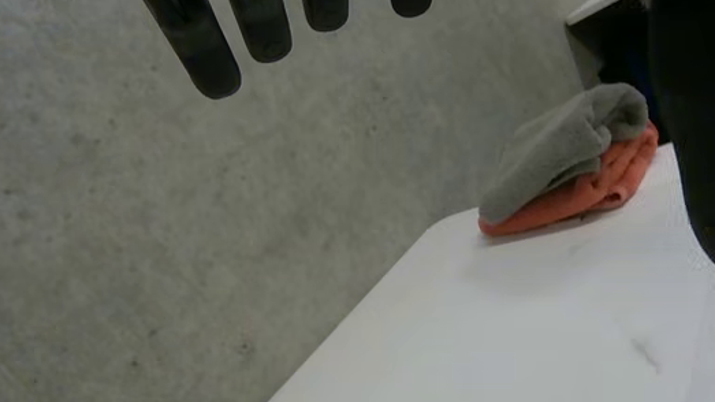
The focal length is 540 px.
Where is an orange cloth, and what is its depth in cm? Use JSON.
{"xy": [606, 190], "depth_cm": 62.0}
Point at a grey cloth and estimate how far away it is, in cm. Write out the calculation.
Location: (557, 146)
Opposite edges: (490, 186), (645, 100)
Size in the image = √((645 − 490)² + (186 − 100)²) = 177 px
Physical size ≈ 21.4 cm
Depth = focal length × physical size ÷ size in the image = 540 × 21.4 ÷ 177 = 65.3 cm
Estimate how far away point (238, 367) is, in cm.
69.6
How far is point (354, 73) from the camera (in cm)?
97.6
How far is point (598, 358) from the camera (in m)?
0.427
